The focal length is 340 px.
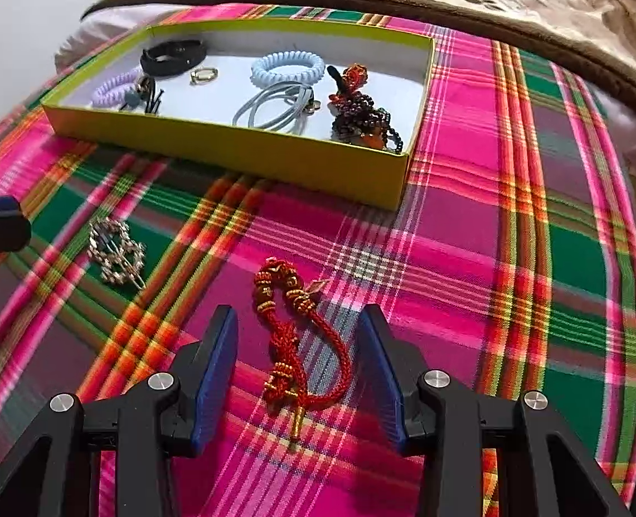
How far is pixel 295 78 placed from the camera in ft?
0.69

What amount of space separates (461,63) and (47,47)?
1.58 m

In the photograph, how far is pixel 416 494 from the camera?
0.09 m

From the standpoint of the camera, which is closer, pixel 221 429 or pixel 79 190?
pixel 221 429

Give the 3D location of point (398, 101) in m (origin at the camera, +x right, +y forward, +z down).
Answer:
(0.055, 0.206, -0.102)

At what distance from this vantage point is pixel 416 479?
0.312ft

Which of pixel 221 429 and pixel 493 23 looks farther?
pixel 493 23

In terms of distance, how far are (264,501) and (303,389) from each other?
0.04 metres

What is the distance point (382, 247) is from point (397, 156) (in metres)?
0.04

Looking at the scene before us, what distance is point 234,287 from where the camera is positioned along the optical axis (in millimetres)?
137

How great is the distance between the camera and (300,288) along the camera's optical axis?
0.442 ft

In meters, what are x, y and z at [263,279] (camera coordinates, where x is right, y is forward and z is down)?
(-0.022, 0.136, 0.008)

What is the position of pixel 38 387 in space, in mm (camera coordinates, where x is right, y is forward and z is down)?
(-123, 108, 62)

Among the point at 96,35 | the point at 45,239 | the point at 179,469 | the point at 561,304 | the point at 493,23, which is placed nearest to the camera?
the point at 179,469

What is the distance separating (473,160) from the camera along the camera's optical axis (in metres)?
0.17

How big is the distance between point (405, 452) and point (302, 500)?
4.9 centimetres

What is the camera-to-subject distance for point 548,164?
17.2 centimetres

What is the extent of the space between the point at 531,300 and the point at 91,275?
0.663 feet

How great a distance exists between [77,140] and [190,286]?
17.4 cm

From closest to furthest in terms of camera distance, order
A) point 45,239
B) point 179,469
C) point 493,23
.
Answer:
point 179,469, point 45,239, point 493,23

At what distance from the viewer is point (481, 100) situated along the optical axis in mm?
208

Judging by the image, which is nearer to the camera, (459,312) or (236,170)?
(459,312)

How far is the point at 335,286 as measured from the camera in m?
0.14
